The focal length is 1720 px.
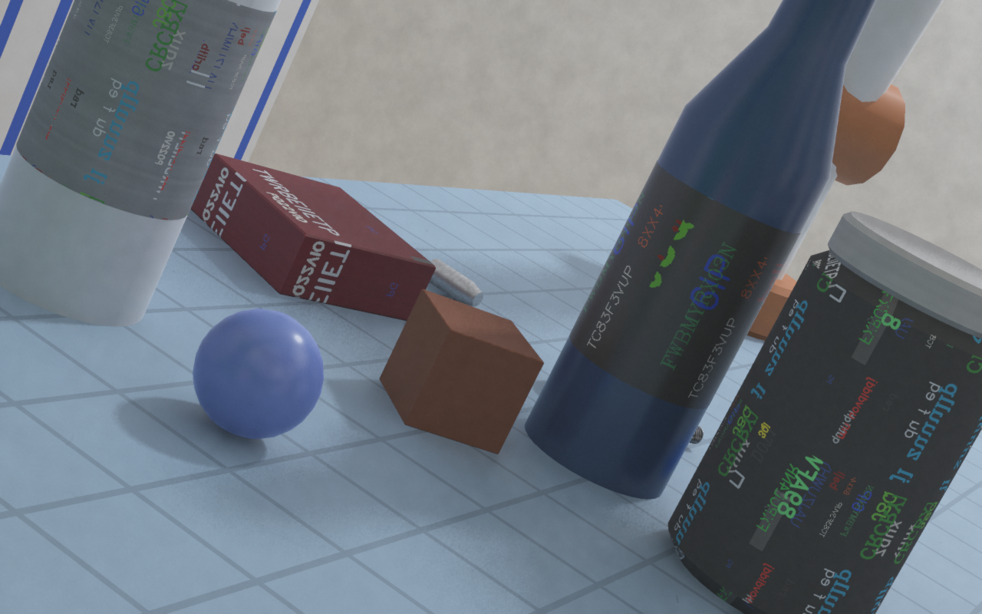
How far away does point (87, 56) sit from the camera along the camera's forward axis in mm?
537

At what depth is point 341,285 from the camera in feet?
2.293

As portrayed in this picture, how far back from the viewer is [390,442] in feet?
1.918

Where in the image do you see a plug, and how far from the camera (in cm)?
[456,284], 79.5 cm

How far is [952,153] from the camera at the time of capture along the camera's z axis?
9.247ft

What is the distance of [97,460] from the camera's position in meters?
0.467

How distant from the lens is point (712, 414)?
82.1 cm

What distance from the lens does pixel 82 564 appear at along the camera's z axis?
41.1 cm

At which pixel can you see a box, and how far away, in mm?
(311,239), 679 mm

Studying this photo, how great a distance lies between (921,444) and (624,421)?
11.7cm

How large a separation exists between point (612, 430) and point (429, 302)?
8.4cm

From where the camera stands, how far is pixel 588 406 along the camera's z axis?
64.0 cm

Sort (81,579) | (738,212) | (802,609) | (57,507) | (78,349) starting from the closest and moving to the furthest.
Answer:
(81,579) → (57,507) → (78,349) → (802,609) → (738,212)

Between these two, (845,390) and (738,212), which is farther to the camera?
(738,212)

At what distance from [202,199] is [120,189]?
0.617ft

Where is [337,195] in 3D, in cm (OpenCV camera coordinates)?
(-6.8, -5.0, 76.2)

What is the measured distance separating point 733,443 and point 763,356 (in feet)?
0.105

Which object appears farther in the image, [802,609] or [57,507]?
[802,609]

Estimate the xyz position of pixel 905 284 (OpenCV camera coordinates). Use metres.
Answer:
(0.134, -0.007, 0.556)
